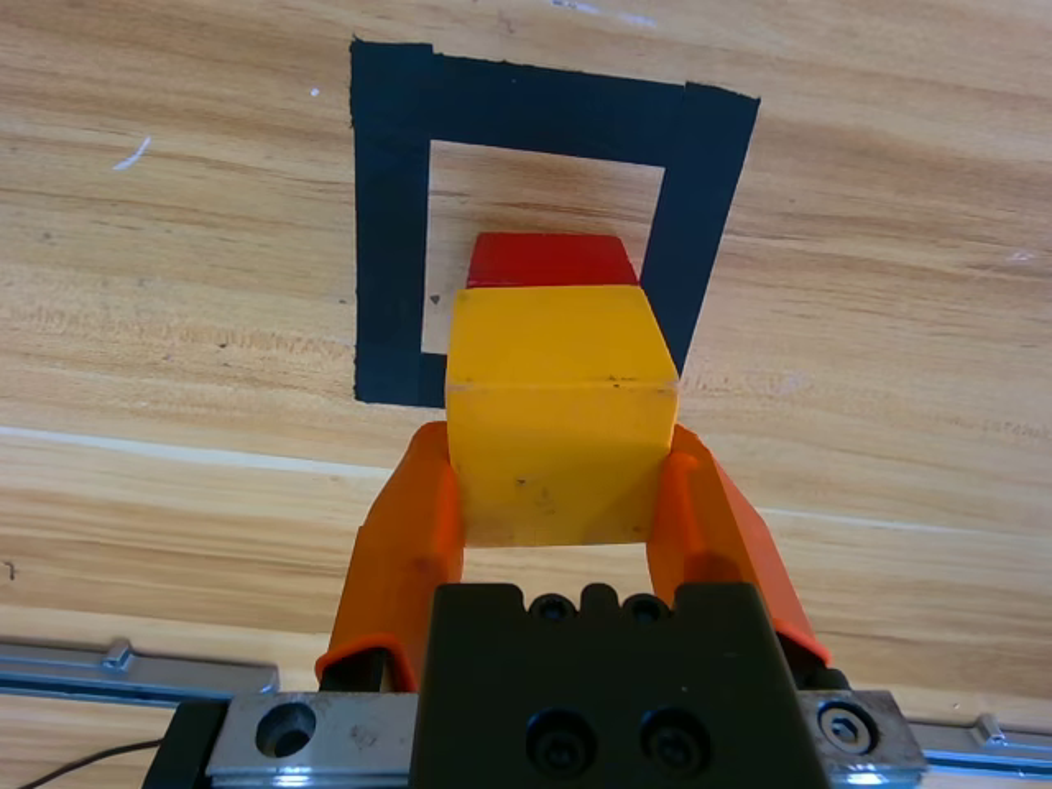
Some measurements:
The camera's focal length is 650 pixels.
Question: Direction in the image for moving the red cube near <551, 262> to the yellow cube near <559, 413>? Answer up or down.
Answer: Down.

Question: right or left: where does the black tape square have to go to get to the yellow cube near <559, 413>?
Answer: Right.

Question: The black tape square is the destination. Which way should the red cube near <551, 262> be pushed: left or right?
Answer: Left.

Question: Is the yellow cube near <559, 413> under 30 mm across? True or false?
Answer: False.

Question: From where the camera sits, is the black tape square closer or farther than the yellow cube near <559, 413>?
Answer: Farther.

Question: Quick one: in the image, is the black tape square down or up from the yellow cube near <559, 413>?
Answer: Up.

